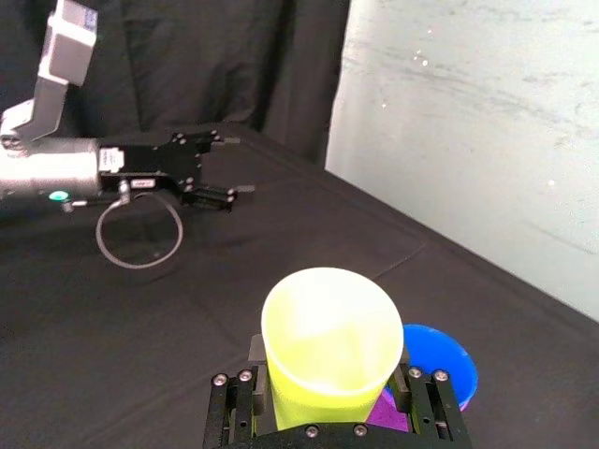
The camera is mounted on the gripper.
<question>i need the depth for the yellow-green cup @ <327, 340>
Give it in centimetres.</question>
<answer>~17.9 centimetres</answer>
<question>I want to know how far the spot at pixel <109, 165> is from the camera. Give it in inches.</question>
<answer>~13.9 inches</answer>
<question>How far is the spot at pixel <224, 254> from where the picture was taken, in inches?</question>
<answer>~18.0 inches</answer>
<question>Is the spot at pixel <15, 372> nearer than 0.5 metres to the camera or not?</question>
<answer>Yes</answer>
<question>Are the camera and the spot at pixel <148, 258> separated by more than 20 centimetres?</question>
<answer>Yes</answer>
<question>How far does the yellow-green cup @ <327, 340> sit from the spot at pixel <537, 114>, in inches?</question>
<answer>~25.5 inches</answer>
